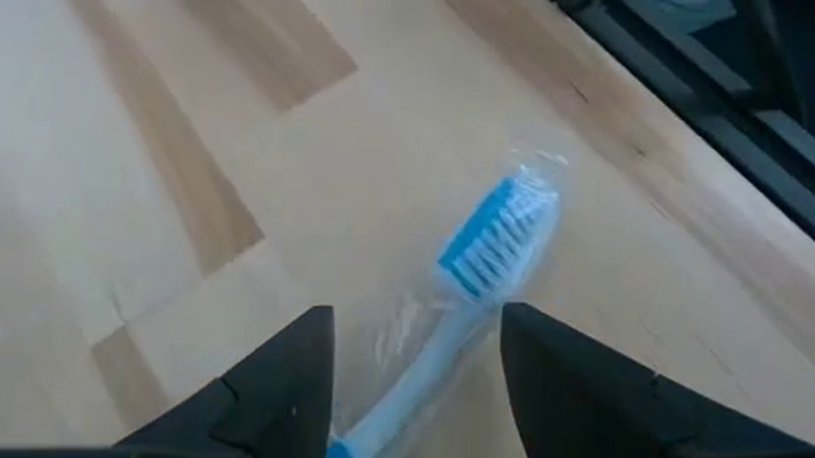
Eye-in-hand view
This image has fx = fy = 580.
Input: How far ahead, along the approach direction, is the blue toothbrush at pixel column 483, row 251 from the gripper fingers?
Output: roughly 0.9cm
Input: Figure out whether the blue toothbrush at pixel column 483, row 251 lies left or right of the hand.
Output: right
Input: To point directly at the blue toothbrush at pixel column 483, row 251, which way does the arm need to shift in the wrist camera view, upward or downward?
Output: up
